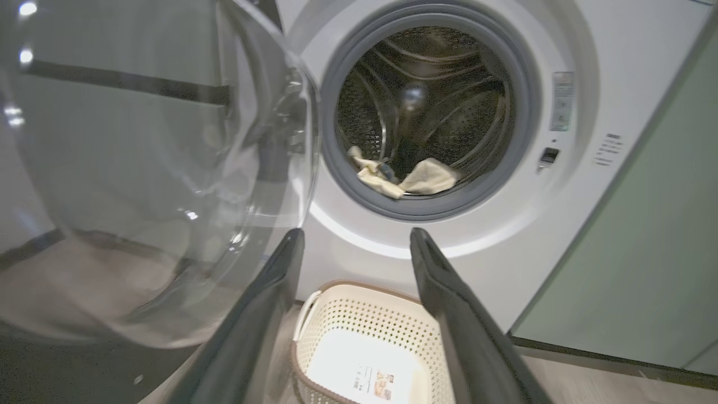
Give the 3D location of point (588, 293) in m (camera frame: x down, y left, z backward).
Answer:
(0.182, -0.435, -0.500)

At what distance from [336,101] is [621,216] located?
482 millimetres

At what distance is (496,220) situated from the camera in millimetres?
474

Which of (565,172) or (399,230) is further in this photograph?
(399,230)

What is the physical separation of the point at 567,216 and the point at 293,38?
501 mm

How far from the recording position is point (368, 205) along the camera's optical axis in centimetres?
50.9

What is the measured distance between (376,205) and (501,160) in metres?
0.22

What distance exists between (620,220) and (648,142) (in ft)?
0.42

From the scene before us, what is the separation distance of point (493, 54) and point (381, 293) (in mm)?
471

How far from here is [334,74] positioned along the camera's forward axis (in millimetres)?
403

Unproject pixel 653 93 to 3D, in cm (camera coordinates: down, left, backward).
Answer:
(-13.4, -37.9, -32.7)

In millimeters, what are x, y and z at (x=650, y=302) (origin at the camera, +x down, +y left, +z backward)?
(199, -556, -488)

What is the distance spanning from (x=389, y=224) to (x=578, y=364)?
61.1 centimetres

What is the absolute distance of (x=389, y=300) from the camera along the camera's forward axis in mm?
571

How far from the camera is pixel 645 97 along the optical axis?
13.01 inches

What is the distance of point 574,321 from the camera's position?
0.54 m

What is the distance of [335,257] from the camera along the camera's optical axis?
1.848 ft

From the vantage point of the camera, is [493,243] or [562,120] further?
[493,243]

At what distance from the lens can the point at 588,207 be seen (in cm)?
41.7

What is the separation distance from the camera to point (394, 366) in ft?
1.88

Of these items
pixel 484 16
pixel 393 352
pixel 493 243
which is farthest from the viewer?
pixel 393 352

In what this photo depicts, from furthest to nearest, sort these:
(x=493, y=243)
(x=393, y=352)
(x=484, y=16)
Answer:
(x=393, y=352)
(x=493, y=243)
(x=484, y=16)
